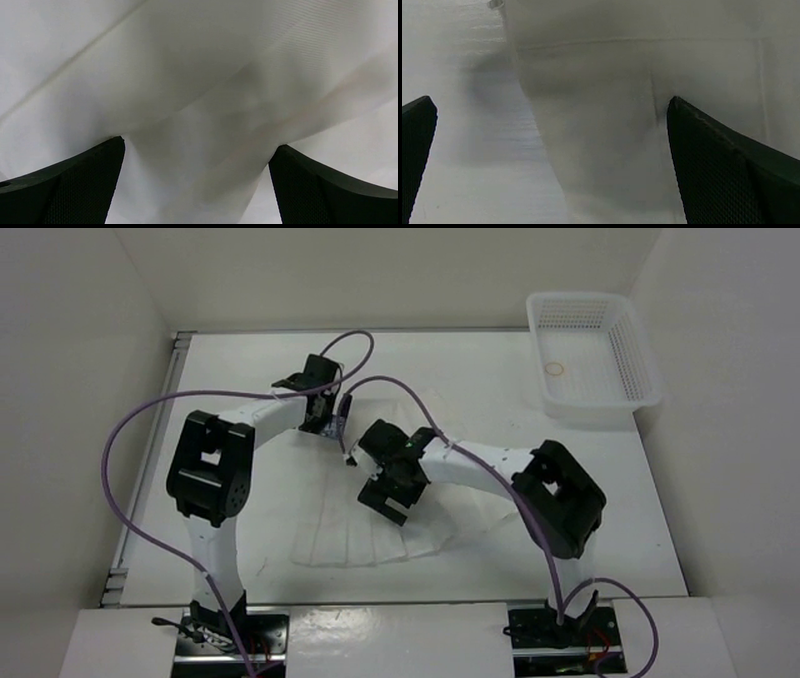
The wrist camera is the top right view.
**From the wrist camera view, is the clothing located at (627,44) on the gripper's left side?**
no

